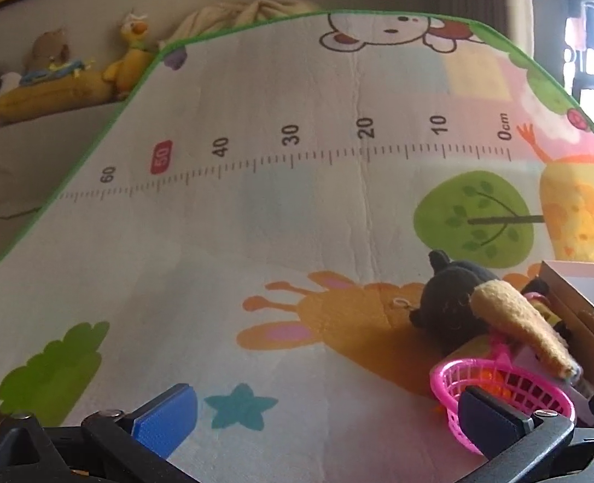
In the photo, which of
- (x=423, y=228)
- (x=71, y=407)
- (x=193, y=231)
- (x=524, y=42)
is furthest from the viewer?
(x=524, y=42)

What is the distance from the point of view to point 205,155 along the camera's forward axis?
0.568m

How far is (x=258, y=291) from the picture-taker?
1.326 feet

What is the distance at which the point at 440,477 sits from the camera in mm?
197

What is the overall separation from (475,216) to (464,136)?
115 mm

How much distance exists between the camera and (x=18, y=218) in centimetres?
109.0

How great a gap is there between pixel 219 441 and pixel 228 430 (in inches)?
0.42

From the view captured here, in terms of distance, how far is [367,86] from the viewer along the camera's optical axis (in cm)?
54.6

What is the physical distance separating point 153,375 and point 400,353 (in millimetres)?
195

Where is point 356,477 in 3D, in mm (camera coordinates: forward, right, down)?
(197, 32, 128)

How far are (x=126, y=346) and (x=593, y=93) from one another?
335.5 centimetres

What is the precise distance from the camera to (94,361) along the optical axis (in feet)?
1.130

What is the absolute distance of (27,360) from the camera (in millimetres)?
376

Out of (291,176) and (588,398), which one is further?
(291,176)

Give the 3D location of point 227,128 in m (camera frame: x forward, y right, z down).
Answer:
(0.574, -0.100, -0.164)

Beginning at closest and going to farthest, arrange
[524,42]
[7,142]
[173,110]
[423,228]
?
[423,228], [173,110], [524,42], [7,142]

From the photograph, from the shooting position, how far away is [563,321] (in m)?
0.285

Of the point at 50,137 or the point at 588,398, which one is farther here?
the point at 50,137

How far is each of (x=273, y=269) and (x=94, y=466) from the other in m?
0.397

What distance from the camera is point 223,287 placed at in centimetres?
41.7

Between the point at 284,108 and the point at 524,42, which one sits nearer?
the point at 284,108

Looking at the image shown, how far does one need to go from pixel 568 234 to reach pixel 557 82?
0.921 feet

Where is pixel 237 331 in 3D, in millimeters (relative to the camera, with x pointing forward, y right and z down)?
(333, -50, 73)
